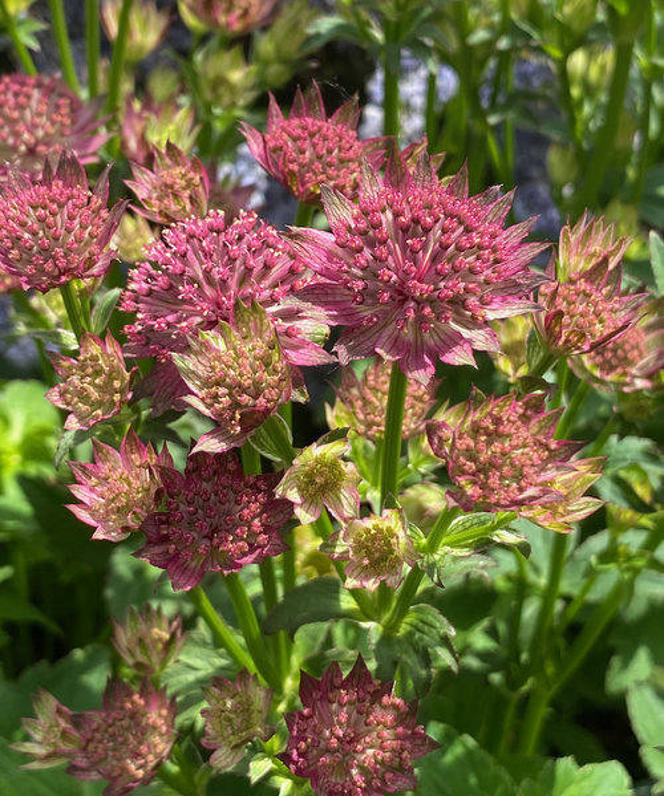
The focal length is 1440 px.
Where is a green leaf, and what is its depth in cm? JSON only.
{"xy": [312, 605], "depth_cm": 21.0}
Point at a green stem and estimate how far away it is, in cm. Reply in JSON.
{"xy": [392, 434], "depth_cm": 20.0}
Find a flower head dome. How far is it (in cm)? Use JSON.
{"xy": [418, 267], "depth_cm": 19.0}
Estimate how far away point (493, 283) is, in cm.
19.1
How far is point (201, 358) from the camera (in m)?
0.19
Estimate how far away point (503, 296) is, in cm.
19.2
